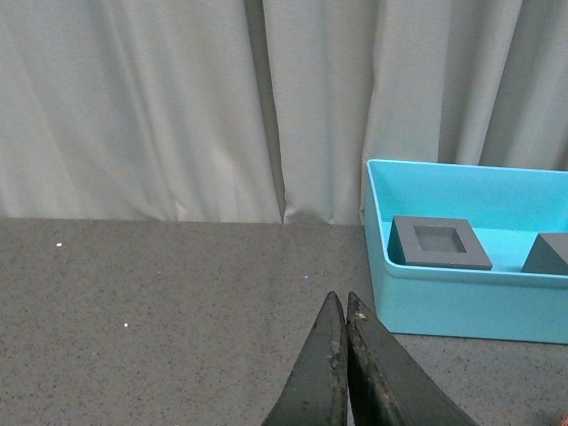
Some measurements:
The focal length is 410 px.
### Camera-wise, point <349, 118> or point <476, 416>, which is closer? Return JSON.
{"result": "point <476, 416>"}

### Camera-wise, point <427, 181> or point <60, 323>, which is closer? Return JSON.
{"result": "point <60, 323>"}

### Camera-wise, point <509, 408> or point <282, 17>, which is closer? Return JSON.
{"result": "point <509, 408>"}

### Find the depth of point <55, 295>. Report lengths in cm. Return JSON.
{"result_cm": 48.5}

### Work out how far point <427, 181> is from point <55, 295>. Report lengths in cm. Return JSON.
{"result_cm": 51.1}

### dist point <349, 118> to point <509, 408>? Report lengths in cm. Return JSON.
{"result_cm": 38.5}

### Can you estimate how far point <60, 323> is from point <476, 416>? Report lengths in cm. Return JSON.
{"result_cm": 43.7}

